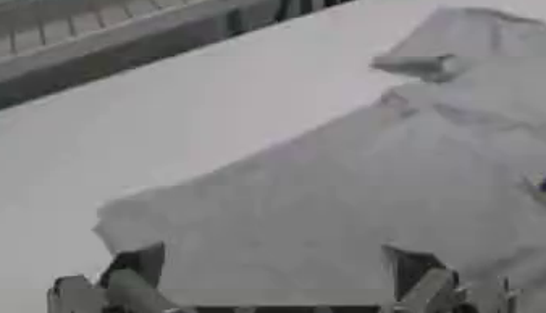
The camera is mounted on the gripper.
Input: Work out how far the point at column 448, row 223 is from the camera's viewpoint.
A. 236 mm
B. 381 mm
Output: B. 381 mm
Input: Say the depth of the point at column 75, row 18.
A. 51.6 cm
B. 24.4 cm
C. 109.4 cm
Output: C. 109.4 cm
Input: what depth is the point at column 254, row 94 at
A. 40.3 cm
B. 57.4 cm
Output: B. 57.4 cm
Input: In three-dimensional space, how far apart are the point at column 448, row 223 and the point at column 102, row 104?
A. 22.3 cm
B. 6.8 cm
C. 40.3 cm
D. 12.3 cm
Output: C. 40.3 cm
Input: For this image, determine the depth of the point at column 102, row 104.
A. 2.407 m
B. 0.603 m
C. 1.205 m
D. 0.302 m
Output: B. 0.603 m
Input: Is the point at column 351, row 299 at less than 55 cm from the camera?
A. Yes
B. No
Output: A. Yes
